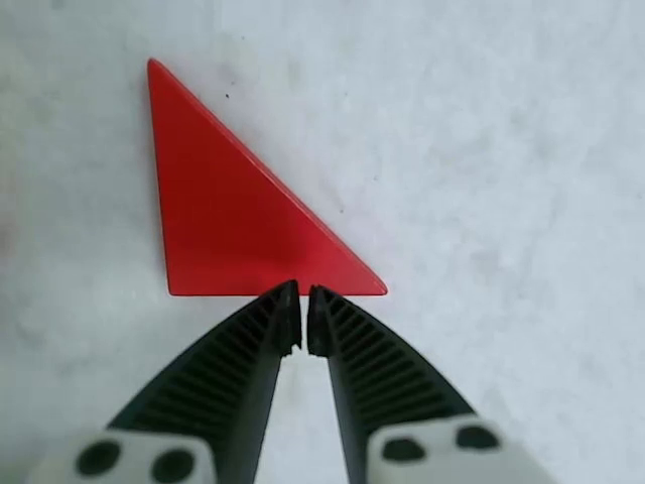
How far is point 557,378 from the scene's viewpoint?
0.155m

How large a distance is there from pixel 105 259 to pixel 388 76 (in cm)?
10.5

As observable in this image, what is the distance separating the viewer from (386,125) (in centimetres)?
13.4

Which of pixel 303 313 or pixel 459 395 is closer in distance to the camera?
pixel 459 395

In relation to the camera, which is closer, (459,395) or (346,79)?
(459,395)

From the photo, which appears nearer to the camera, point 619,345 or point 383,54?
point 383,54

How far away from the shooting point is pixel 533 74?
130mm

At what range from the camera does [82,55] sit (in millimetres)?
131

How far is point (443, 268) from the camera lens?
145 millimetres

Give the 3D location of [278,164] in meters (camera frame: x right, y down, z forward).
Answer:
(-0.017, -0.024, 0.138)

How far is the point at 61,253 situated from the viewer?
146 millimetres

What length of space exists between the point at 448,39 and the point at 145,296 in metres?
0.122

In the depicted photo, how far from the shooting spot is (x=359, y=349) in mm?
102

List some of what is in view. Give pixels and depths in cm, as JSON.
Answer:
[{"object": "red triangle", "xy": [223, 217], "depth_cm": 13.7}, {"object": "bench", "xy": [485, 151], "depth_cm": 13.6}]

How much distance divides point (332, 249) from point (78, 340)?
0.303 feet

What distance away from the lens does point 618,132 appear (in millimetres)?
134

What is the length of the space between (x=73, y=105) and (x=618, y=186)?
16.4cm

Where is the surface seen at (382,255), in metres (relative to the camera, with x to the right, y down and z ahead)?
(0.016, 0.004, 0.145)
